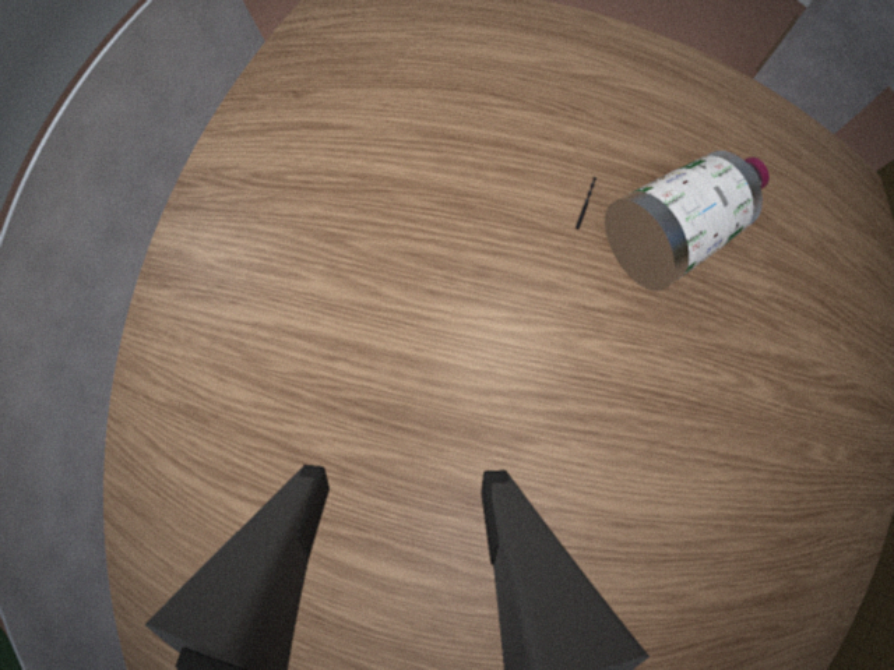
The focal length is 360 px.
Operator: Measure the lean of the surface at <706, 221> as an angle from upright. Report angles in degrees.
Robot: 67
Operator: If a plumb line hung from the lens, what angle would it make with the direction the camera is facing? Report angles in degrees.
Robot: 10
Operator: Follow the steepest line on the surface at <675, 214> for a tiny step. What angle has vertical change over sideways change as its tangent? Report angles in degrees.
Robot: 2
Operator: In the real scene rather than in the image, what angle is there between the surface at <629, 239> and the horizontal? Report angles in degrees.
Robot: 90
